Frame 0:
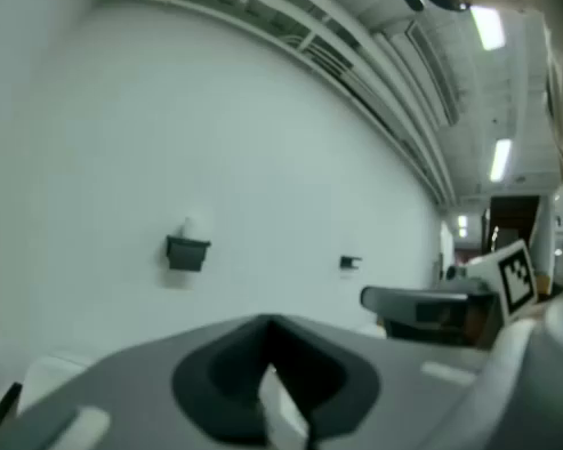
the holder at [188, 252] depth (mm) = 603
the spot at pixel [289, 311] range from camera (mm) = 970
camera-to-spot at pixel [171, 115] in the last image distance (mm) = 636
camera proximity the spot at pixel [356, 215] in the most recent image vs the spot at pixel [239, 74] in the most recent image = spot at pixel [239, 74] in the most recent image
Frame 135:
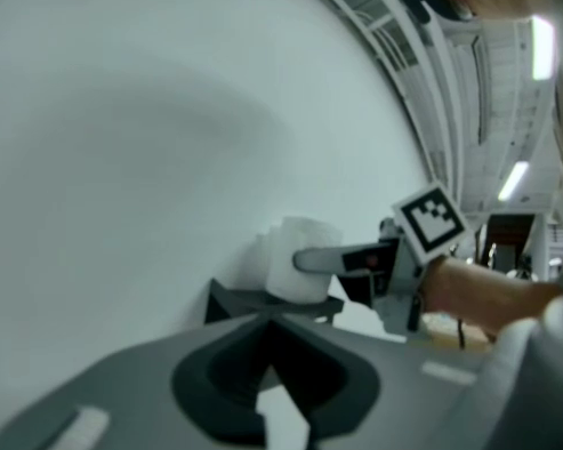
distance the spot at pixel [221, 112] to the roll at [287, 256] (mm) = 226
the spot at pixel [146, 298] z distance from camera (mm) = 156
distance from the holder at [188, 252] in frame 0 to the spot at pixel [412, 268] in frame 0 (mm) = 2752
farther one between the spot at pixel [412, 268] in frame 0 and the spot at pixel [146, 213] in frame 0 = spot at pixel [412, 268] in frame 0
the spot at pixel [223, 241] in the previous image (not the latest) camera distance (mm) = 770
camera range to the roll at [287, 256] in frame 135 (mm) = 202
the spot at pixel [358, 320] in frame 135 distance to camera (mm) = 492
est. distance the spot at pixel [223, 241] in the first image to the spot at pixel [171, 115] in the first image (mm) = 650
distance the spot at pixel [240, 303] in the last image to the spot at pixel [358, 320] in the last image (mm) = 509
